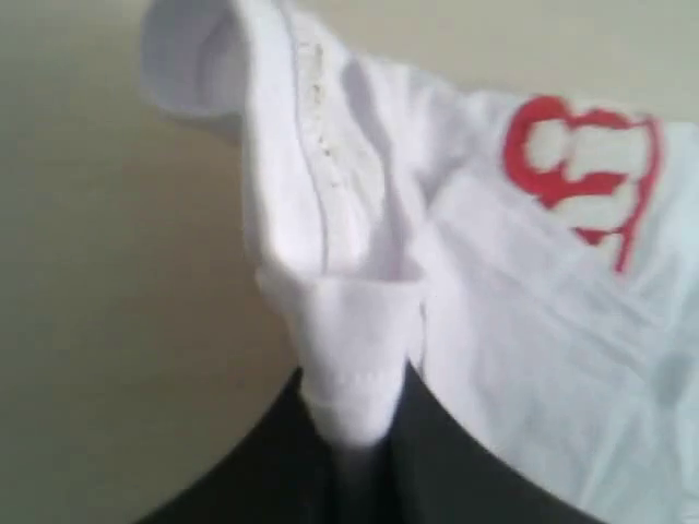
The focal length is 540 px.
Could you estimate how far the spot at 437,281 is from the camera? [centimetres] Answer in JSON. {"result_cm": 23.5}
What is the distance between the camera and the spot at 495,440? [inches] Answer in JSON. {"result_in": 9.1}
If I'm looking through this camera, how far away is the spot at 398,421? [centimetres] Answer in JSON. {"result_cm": 8.2}
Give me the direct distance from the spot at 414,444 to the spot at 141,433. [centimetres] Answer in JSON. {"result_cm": 15.1}
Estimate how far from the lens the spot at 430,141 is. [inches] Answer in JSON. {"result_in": 9.6}
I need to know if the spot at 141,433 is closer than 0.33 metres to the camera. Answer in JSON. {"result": true}
